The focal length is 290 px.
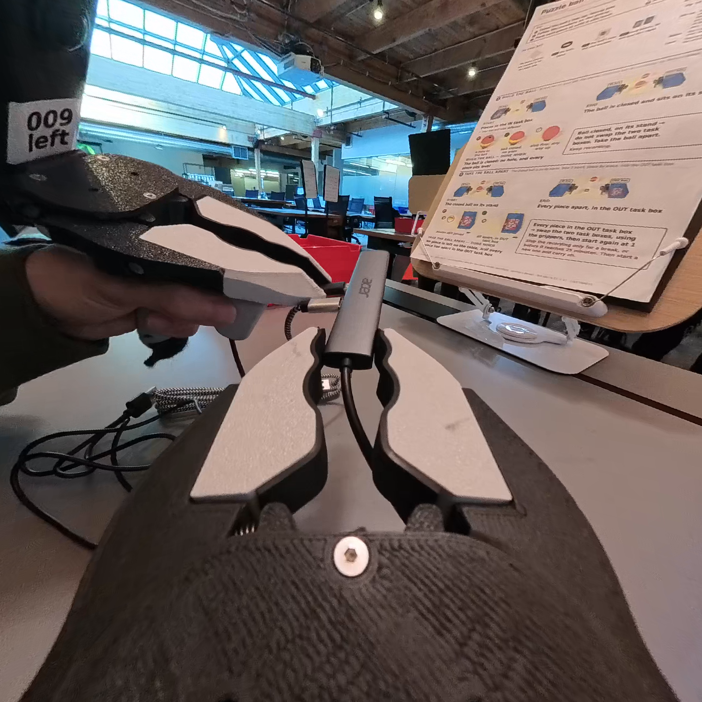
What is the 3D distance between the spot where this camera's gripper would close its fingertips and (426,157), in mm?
2115

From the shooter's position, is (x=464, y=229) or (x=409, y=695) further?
(x=464, y=229)

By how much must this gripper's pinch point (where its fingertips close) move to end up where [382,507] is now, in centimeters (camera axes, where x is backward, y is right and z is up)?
(-4.8, 2.0, -11.0)

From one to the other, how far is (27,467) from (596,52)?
0.730 m

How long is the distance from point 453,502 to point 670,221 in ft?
1.335

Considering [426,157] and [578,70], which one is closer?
[578,70]

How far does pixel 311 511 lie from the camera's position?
7.35 inches

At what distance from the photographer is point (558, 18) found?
431 mm

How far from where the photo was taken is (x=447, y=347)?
0.435 m

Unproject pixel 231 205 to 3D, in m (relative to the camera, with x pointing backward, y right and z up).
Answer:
(-0.184, -0.075, 0.091)

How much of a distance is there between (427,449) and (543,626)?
0.036 metres

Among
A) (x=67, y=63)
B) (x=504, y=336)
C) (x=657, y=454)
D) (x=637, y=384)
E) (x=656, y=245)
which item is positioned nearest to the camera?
(x=67, y=63)

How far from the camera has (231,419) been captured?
0.081 meters

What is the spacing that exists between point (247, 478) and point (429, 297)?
0.673 m

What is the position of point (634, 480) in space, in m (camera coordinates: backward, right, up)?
(-0.229, 0.221, -0.101)

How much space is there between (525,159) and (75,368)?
0.600m

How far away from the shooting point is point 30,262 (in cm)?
15.6

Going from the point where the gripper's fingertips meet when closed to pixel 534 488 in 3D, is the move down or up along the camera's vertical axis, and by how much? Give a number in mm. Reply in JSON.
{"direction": "down", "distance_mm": 38}

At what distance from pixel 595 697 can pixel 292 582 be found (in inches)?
1.65

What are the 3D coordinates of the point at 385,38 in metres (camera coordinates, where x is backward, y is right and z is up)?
(-4.668, 0.553, 4.958)

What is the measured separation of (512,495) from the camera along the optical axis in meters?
0.064

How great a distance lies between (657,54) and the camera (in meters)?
0.334

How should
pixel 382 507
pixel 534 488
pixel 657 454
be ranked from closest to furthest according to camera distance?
pixel 534 488
pixel 382 507
pixel 657 454

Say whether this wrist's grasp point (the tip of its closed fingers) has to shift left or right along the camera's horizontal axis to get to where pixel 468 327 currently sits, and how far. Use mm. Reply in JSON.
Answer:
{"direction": "right", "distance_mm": 199}

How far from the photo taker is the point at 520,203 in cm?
38.7

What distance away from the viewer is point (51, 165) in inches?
5.64

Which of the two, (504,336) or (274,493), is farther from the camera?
(504,336)
